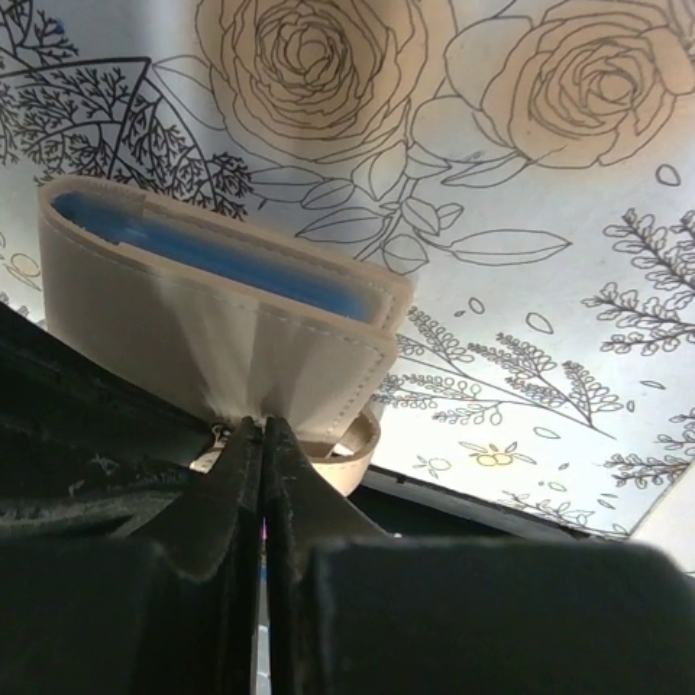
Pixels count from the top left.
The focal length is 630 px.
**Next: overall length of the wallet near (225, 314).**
7.7 cm

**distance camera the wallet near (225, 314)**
12.7 cm

